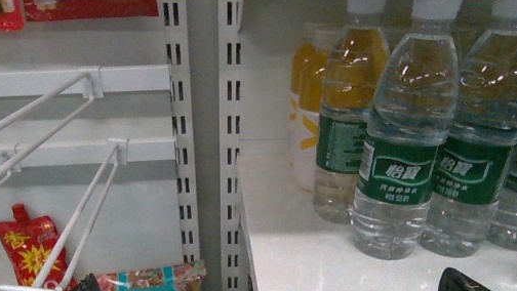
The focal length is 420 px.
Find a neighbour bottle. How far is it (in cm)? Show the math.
Position in the image: (412, 109)
Endpoints: (370, 111), (448, 132)
Size in the image = √((448 − 370)² + (132 − 111)²) = 81 px
Physical size ≈ 6.2 cm
Distance from the camera = focal length × physical size / size in the image = 420 × 6.2 / 81 = 32.1 cm
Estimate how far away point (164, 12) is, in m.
0.51
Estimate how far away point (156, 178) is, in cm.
61.9
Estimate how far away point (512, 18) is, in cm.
30.7
